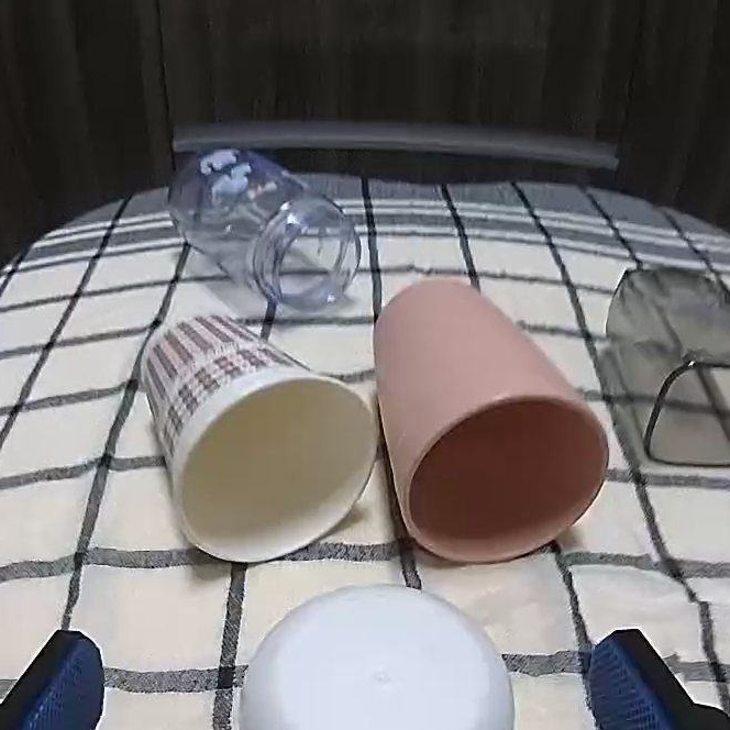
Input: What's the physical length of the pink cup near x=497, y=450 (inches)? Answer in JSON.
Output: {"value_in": 4.4}
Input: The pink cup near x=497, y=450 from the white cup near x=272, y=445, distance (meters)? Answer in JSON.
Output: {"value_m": 0.088}
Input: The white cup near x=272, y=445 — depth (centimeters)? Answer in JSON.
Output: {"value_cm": 22.4}
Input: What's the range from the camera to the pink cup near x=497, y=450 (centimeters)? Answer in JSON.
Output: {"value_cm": 25.5}
